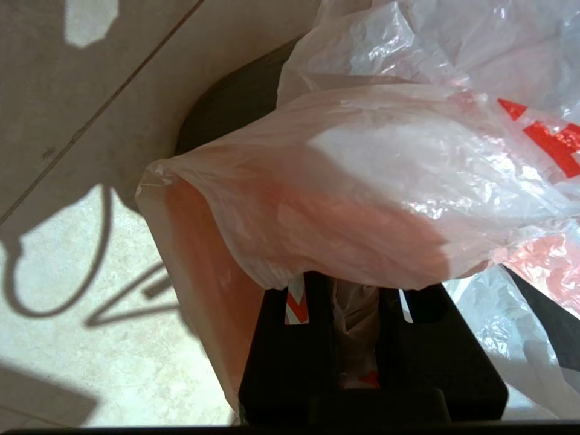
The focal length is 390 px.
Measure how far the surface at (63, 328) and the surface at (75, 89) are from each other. approx. 20.0 cm
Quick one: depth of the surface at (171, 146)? approx. 35.4 cm
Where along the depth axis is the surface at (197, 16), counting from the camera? approx. 34.0 cm
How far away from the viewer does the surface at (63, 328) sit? approx. 34.5 cm
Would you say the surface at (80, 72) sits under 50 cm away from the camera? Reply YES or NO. YES
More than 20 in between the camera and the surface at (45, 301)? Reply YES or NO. NO
